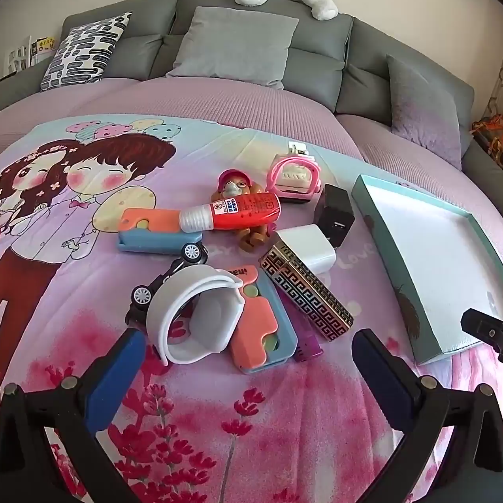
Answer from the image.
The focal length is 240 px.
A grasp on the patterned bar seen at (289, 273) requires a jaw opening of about 2 cm.
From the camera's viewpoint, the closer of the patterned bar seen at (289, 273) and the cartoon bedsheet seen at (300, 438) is the cartoon bedsheet.
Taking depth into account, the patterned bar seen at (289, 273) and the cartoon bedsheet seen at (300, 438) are 11 cm apart.
